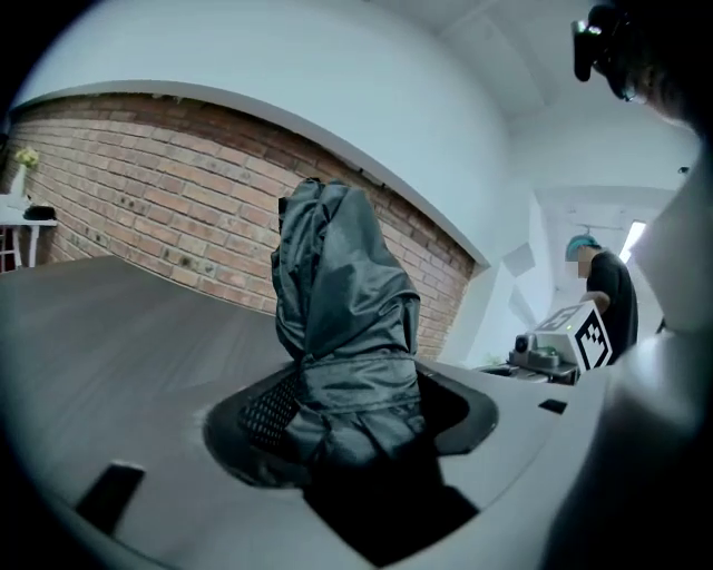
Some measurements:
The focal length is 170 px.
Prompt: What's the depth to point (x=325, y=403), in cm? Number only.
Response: 7.2

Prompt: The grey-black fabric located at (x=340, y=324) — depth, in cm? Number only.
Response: 8.4

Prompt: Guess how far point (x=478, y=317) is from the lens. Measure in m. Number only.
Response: 0.981

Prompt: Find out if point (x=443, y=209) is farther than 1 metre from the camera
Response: No.

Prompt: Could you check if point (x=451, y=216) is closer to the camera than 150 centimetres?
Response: Yes.

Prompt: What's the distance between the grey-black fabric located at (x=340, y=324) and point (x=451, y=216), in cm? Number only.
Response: 88.4

